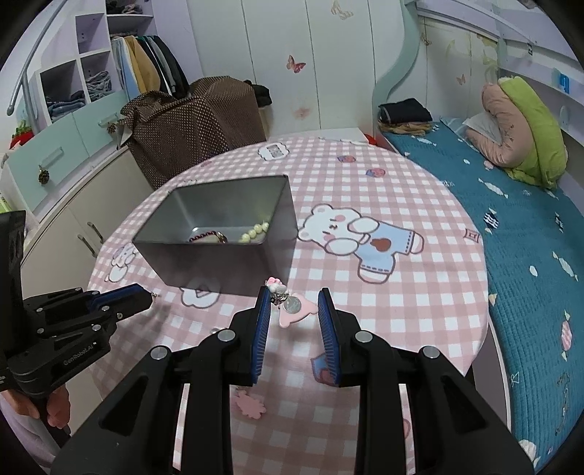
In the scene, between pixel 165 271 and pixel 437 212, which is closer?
pixel 165 271

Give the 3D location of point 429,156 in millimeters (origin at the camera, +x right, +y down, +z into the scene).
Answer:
(681, -402, 909)

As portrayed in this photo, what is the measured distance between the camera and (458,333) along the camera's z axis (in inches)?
5.15

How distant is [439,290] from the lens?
6.43 inches

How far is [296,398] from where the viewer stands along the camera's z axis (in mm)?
126

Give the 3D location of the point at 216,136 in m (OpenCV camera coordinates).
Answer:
(-0.286, -0.385, 0.765)

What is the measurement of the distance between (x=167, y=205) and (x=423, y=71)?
169.8 cm

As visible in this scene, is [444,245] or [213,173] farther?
[213,173]

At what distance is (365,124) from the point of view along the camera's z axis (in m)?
1.375

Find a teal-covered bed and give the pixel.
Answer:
(529, 255)

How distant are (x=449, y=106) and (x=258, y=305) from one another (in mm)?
1851

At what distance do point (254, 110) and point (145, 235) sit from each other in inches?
41.23

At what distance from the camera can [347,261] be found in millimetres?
207

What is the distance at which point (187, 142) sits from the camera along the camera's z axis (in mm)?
773

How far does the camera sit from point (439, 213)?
0.762 feet

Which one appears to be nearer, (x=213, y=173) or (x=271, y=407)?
(x=271, y=407)

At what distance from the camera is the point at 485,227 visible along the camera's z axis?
54.0 centimetres

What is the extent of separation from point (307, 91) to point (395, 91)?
596 mm
